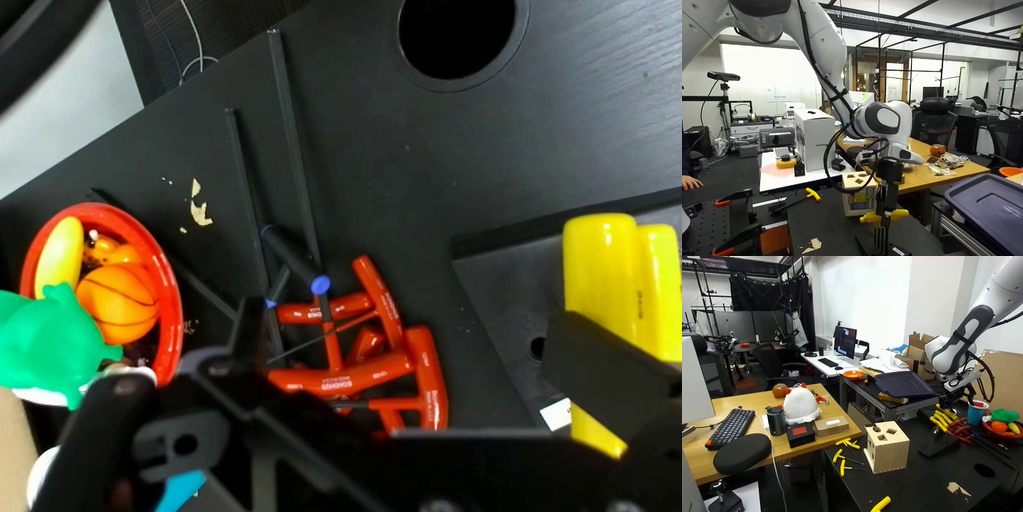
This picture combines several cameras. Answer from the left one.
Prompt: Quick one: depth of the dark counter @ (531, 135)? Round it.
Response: The dark counter @ (531, 135) sits about 32 cm away.

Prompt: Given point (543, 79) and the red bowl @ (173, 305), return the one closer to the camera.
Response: Point (543, 79) is in front.

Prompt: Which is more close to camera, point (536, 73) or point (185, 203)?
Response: Point (536, 73), I think.

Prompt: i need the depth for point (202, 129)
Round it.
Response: The camera is 42 cm from point (202, 129).

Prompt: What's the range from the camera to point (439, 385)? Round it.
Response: 34 cm from the camera.

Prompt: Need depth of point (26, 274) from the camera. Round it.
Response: Point (26, 274) sits about 44 cm away.

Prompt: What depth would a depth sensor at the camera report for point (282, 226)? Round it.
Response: It's about 39 cm away.

